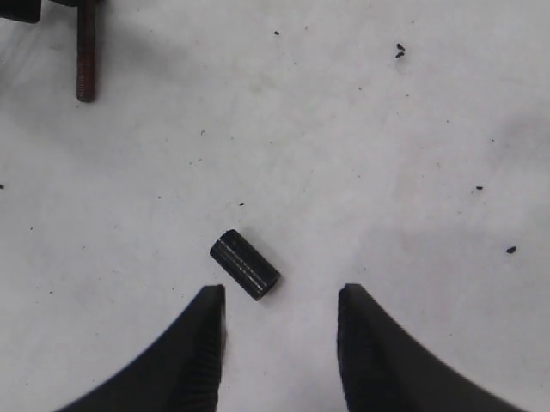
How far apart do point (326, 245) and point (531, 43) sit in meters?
0.141

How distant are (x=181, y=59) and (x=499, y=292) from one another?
0.202 m

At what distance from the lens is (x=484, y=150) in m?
0.205

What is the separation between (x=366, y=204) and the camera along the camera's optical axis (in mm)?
211

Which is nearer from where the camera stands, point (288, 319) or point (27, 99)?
point (288, 319)

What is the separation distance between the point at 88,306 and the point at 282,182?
4.94 inches

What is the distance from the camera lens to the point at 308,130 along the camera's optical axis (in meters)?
0.221

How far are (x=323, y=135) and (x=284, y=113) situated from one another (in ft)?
0.080

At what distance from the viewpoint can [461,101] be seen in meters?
0.209

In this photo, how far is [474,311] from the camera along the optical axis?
19.7 cm

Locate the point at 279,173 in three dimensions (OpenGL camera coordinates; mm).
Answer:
(0, 7, -221)

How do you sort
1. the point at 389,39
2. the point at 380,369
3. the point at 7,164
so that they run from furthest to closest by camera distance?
the point at 7,164 → the point at 389,39 → the point at 380,369

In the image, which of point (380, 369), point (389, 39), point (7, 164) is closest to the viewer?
point (380, 369)

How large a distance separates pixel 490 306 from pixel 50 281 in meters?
0.228

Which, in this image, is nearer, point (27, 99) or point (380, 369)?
point (380, 369)

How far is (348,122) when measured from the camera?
218 millimetres

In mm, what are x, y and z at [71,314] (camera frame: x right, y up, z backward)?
(-113, -70, -231)

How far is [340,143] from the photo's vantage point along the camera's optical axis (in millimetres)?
217

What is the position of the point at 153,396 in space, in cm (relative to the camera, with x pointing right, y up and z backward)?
(-1.9, -3.2, -6.6)

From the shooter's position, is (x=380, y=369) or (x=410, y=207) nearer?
(x=380, y=369)

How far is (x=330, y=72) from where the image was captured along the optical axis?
0.223 metres

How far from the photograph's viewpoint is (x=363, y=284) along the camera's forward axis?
207 mm

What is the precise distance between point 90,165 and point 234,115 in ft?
0.287
